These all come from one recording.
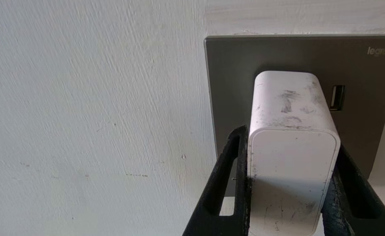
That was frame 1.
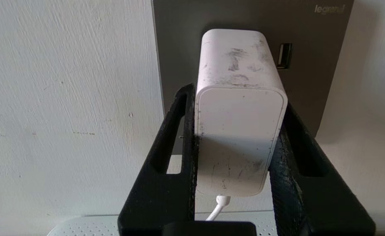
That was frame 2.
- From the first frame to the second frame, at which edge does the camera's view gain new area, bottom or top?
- bottom
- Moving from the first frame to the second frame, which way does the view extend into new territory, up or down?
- down
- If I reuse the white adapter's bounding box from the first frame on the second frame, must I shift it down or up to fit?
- up
